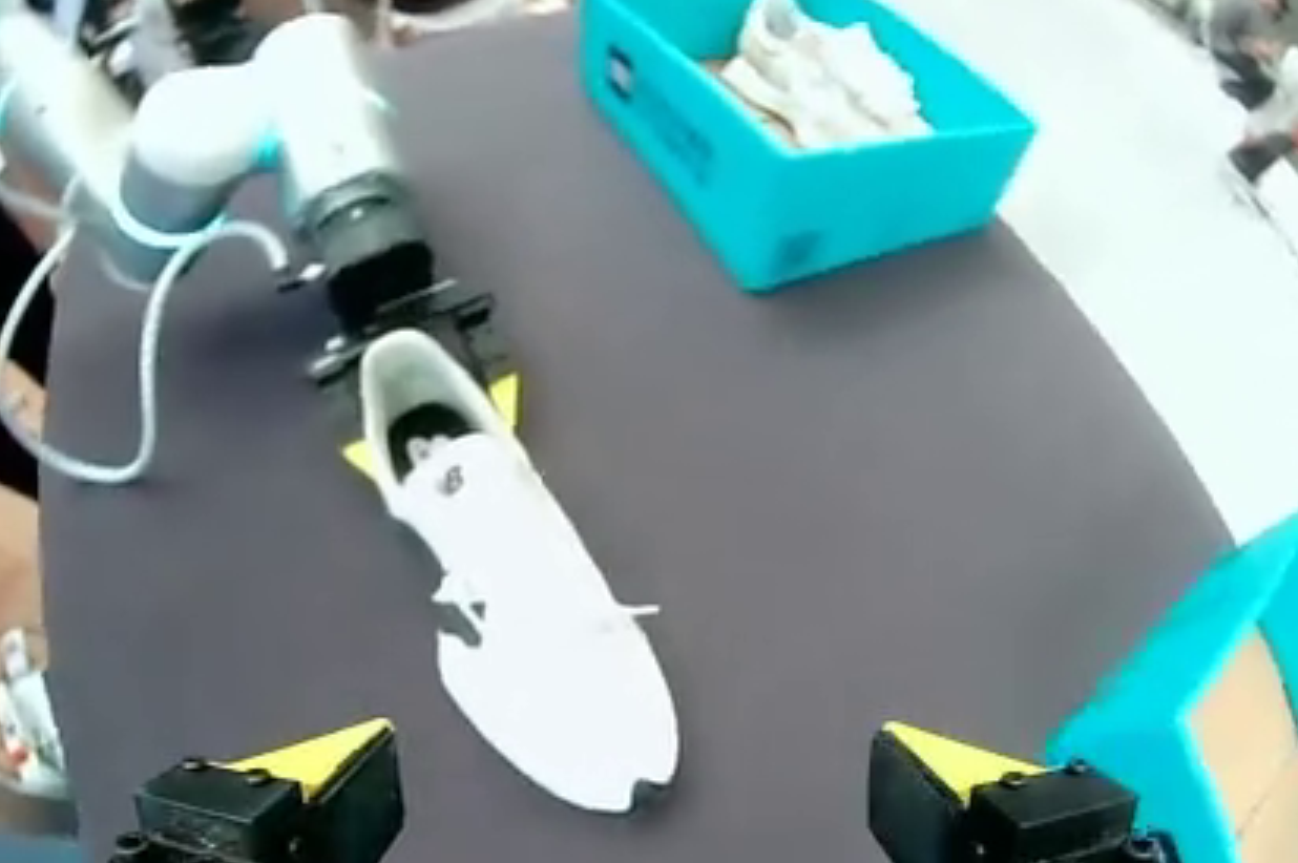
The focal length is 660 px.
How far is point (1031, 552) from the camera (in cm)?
43.0
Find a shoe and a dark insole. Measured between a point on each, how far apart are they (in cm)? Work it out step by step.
Shoe: pixel (552, 672), depth: about 32.0 cm
Dark insole: pixel (436, 420), depth: about 40.5 cm
Gap in the image plane: about 16.0 cm
Depth gap = 40.5 - 32.0 = 8.5 cm
Total distance = sqrt(gap in the image plane^2 + depth gap^2) = sqrt(16.0^2 + 8.5^2) = 18.1 cm
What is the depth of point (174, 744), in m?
0.346
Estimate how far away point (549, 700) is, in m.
0.319
